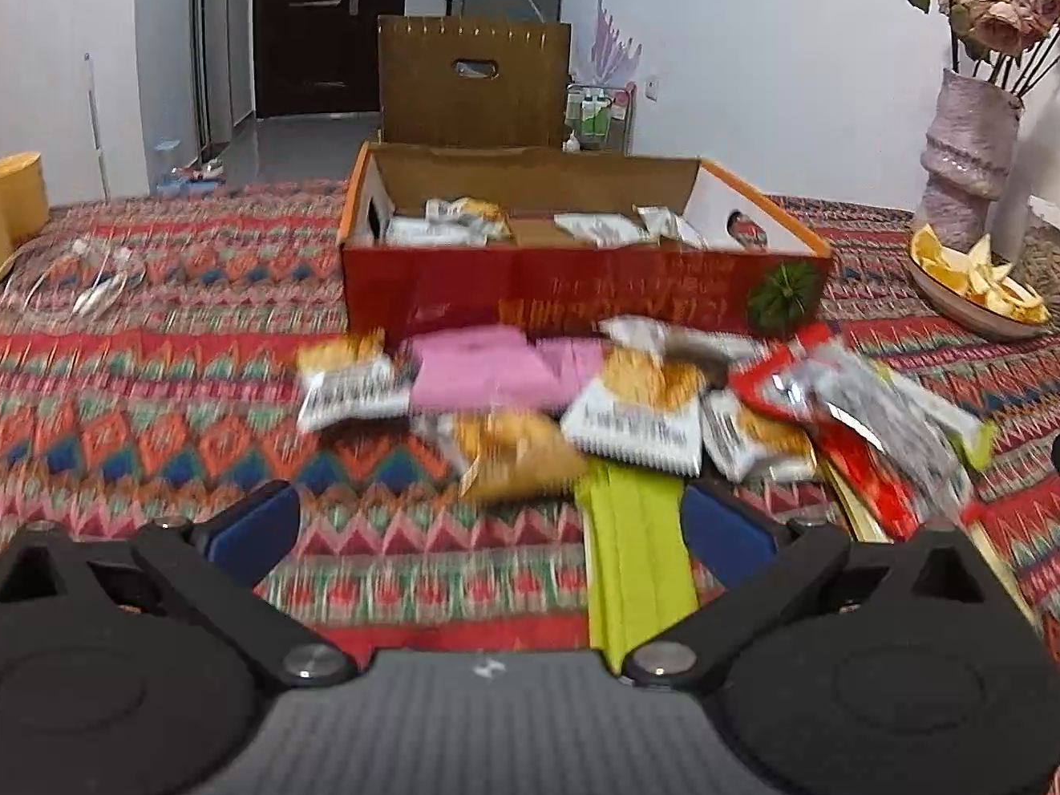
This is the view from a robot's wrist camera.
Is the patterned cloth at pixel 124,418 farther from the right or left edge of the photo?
right
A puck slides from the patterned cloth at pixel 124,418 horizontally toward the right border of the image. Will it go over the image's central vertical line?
yes
